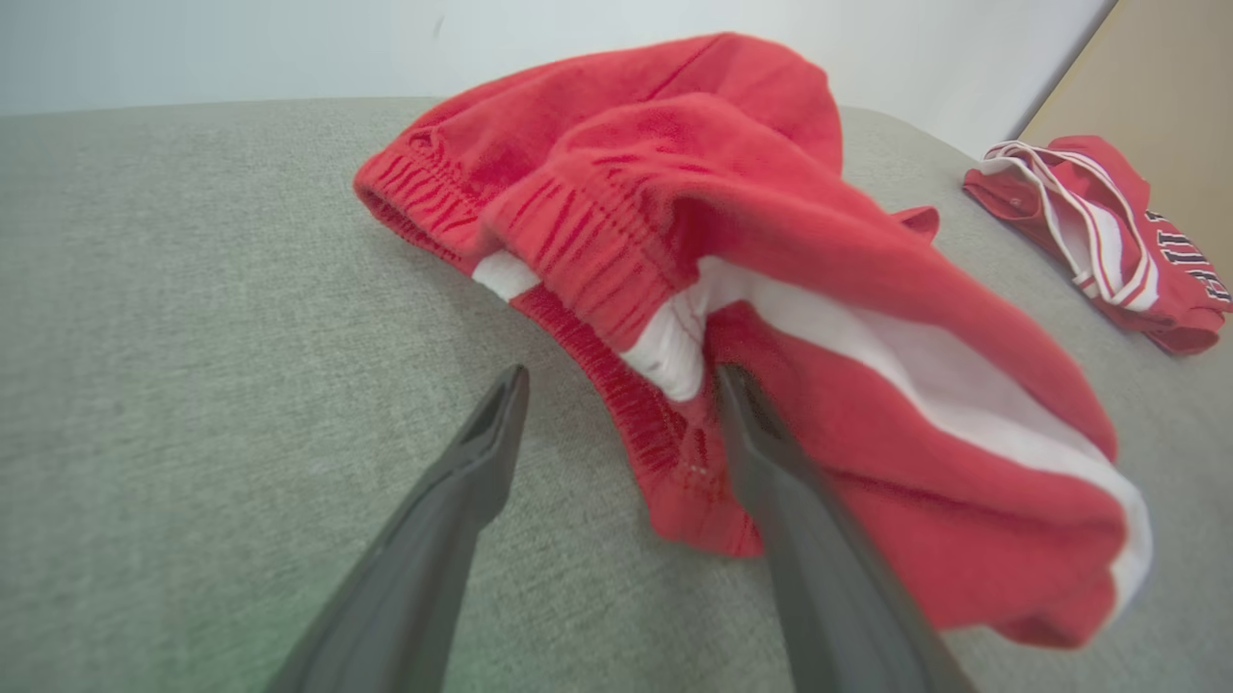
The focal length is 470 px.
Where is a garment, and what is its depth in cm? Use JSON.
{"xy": [618, 181], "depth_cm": 8.3}
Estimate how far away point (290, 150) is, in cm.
18.8
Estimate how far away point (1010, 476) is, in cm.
8.0
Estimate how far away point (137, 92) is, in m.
0.316
